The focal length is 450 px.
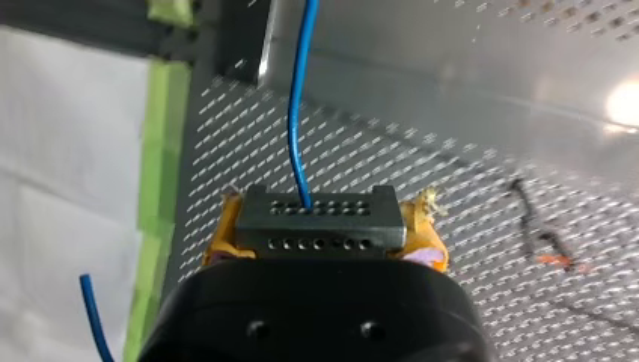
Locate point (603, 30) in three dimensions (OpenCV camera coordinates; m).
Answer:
(0.247, -0.134, 0.392)

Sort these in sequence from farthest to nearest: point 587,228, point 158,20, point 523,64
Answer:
point 158,20
point 587,228
point 523,64

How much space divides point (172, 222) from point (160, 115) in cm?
13.6

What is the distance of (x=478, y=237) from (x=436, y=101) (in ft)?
0.491

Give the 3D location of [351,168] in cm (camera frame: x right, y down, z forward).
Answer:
(3.7, -2.0, 49.1)

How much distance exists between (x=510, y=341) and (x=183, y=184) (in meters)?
0.419

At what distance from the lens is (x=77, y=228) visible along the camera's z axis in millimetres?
624

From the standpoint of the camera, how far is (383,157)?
0.477 m

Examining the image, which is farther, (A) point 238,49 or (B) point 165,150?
(B) point 165,150

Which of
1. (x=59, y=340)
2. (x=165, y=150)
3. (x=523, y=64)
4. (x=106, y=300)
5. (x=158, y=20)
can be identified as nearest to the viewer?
(x=523, y=64)

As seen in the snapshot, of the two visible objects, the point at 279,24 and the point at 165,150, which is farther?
the point at 165,150

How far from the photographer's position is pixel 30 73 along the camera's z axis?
1.868 ft

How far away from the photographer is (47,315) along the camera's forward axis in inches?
27.42

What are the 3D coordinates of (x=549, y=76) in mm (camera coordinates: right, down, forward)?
(211, -100, 414)

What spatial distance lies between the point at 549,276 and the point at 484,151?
0.491 ft

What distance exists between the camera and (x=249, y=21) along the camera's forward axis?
0.466 metres

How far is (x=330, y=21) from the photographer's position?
1.472ft

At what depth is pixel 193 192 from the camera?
1.809 ft

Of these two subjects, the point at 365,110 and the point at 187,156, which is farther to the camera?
the point at 187,156

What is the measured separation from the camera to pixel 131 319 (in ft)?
2.115

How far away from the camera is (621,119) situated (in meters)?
0.410

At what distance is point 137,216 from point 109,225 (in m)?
0.051

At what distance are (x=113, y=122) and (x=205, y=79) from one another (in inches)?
5.63
